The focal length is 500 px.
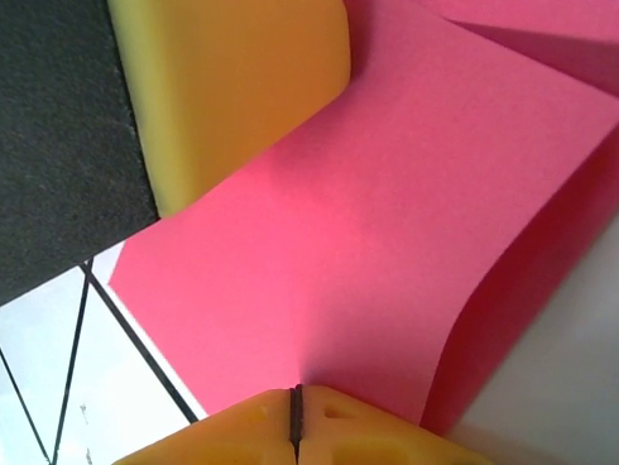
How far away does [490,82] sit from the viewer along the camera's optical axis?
70 mm

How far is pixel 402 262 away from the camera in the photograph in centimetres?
8.2

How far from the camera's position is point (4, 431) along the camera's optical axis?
25.7 cm

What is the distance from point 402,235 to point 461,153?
0.02 metres

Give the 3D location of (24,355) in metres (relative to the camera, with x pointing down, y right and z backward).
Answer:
(0.057, -0.132, -0.223)

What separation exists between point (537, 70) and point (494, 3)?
1.2 centimetres

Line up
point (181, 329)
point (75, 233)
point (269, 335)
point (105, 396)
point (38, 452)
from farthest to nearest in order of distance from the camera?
1. point (38, 452)
2. point (105, 396)
3. point (181, 329)
4. point (269, 335)
5. point (75, 233)

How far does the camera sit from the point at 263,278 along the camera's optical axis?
106mm

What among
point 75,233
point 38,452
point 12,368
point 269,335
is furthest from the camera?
point 12,368

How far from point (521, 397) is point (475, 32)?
5.2 cm

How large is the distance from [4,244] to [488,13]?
71 millimetres

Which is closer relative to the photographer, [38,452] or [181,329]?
[181,329]

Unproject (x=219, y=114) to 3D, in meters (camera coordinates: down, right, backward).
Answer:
(-0.015, -0.012, -0.064)

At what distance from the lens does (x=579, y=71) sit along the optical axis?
6.3 centimetres

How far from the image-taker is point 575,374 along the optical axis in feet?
0.21

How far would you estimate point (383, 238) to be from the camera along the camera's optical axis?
0.277 ft

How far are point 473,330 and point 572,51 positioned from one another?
0.04 metres

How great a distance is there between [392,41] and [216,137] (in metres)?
0.04

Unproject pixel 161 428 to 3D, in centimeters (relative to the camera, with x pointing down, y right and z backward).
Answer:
(5.6, -4.2, -14.0)

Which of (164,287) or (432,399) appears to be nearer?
(432,399)

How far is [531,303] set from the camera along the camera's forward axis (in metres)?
0.07

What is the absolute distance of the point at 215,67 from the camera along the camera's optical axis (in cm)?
6.2

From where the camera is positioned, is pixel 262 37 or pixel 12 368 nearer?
pixel 262 37
